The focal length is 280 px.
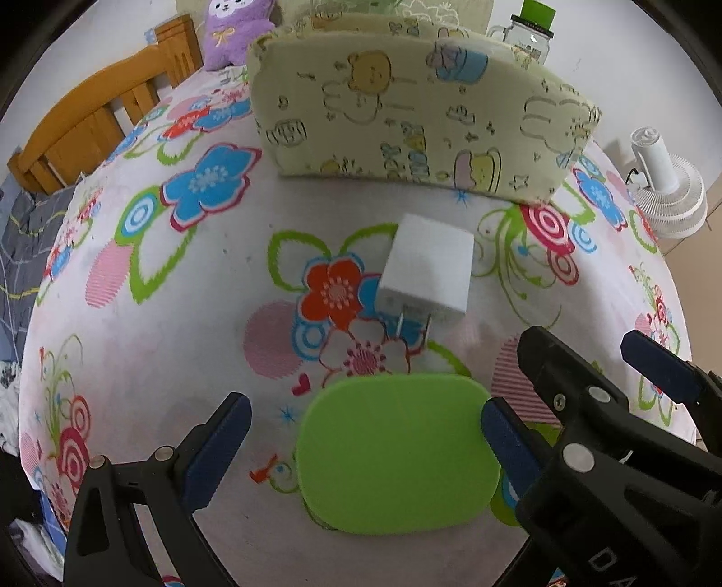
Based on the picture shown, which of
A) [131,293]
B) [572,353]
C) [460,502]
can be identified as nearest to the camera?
[572,353]

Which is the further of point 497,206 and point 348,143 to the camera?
point 497,206

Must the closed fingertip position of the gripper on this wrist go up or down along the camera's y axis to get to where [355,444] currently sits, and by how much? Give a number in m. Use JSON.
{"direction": "down", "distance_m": 0.018}

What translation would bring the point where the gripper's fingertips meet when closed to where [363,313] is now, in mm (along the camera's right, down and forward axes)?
(0, -36, 5)

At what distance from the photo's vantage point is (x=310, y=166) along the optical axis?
152mm

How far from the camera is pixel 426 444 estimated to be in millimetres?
107

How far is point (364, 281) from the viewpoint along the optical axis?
14.2cm

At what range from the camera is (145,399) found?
0.367 ft

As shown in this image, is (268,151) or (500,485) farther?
(268,151)

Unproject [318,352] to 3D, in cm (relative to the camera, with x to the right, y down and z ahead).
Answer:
(-2.1, 1.7, 12.7)

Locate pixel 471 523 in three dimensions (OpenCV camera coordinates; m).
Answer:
(0.052, 0.101, 0.100)

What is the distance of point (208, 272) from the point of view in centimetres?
14.0

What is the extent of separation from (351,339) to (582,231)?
207 millimetres

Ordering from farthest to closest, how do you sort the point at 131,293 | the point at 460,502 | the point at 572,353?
1. the point at 131,293
2. the point at 460,502
3. the point at 572,353

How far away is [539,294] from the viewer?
5.70 inches

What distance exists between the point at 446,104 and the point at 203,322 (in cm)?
16.8

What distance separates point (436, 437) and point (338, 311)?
7.4 centimetres

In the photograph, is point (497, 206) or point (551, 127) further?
point (497, 206)

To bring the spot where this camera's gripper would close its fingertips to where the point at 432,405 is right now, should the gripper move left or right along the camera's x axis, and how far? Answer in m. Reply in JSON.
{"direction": "right", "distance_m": 0.030}

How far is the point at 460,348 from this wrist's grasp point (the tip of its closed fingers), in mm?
51

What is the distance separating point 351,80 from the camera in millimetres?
95

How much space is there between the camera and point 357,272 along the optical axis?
0.143 m

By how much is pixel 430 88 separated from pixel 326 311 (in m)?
0.123

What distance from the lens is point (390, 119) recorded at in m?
0.118

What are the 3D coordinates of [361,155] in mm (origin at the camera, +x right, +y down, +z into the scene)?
(-2, -94, 143)

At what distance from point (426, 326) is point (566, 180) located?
8.90 inches

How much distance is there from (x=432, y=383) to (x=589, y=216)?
220mm
